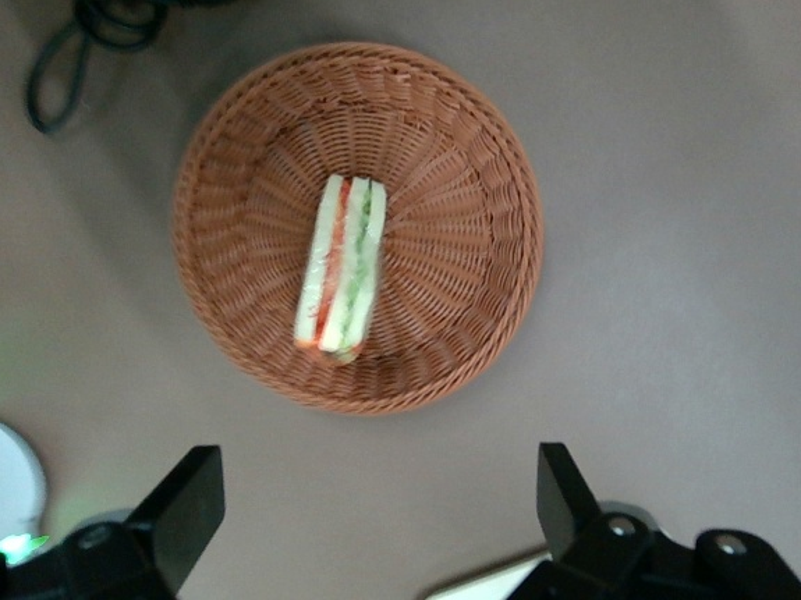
1. Does the reddish-brown wicker basket measure less than 0.2 m from side to side?
No
